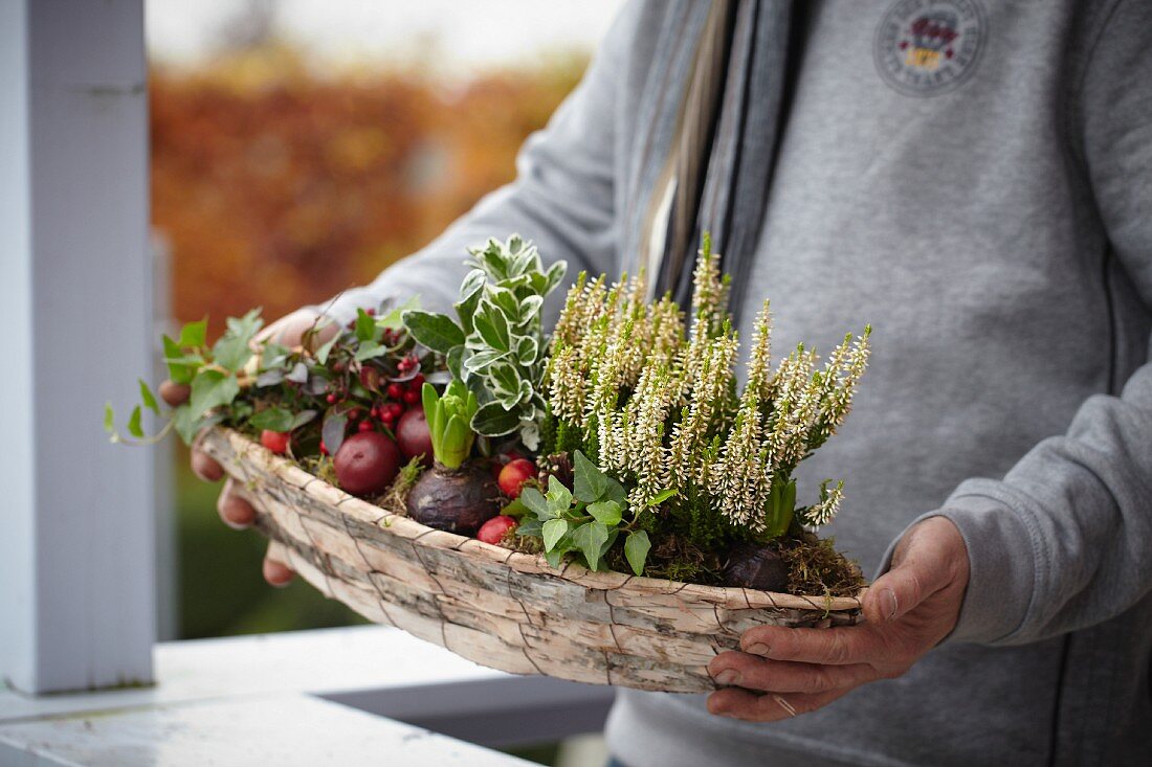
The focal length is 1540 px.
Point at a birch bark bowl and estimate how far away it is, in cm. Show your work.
Location: (505, 588)
Endpoints: (200, 446), (855, 621)
Apparent span = sqrt((855 - 200)^2 + (621 - 446)^2) = 678 px
Real span: about 45.0 cm
Distance = focal length * real span / apparent span = 1540 * 45.0 / 678 = 102.2 cm
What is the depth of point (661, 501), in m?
0.98
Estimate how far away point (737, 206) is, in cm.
128.9
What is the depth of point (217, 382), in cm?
120.0
